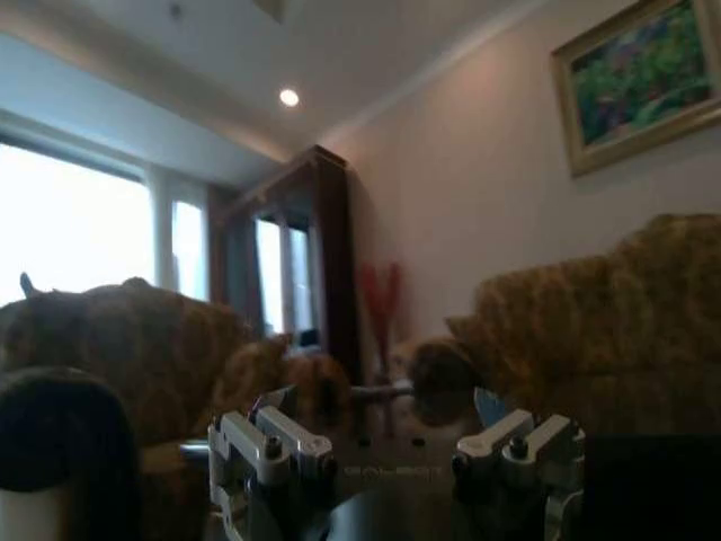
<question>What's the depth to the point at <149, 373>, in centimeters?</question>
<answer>162.9 cm.</answer>
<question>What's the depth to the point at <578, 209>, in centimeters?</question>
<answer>225.4 cm.</answer>
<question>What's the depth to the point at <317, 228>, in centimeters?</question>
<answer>305.9 cm.</answer>
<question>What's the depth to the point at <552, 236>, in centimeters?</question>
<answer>233.6 cm.</answer>
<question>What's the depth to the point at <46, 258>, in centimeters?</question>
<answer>317.0 cm.</answer>
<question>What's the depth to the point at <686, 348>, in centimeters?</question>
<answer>162.0 cm.</answer>
